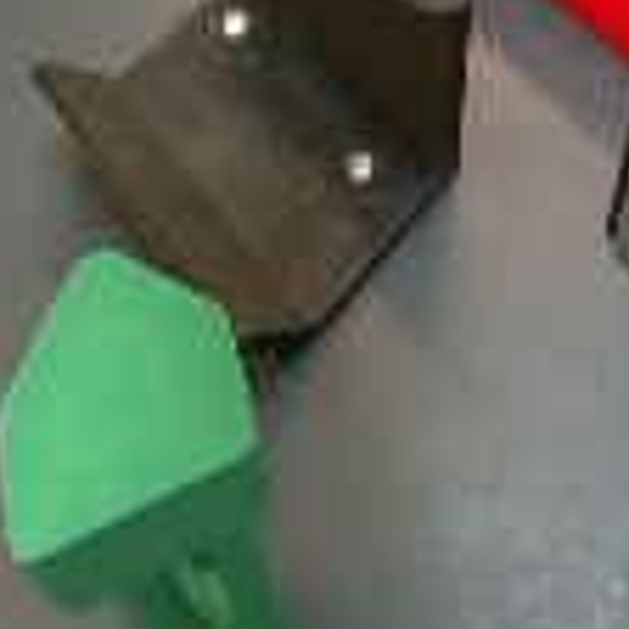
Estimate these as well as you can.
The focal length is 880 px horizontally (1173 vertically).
Estimate depth: the spot at pixel column 553, row 328. Reply in plain English. -> I'd say 31.2 centimetres.
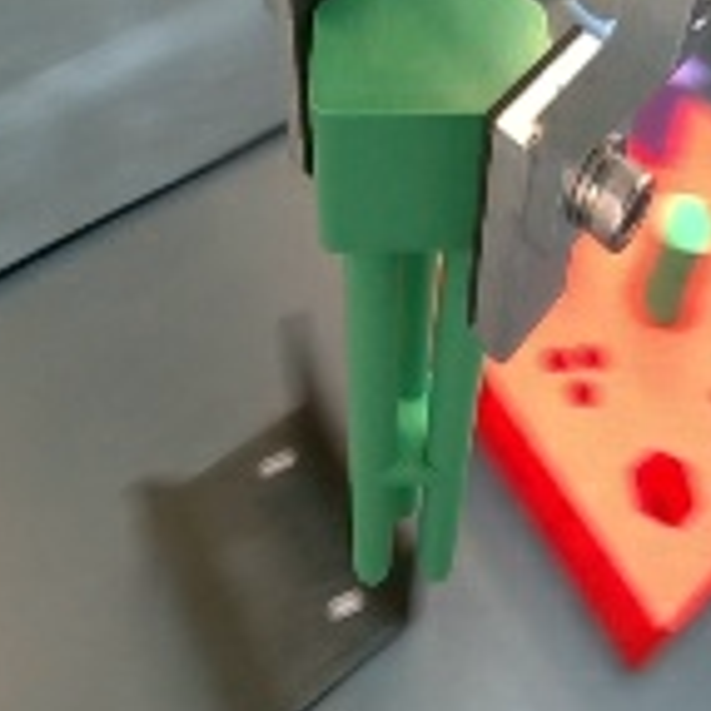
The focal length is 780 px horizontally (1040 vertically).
Estimate depth: the spot at pixel column 156, row 270. Reply in plain English. -> I'd say 52.3 centimetres.
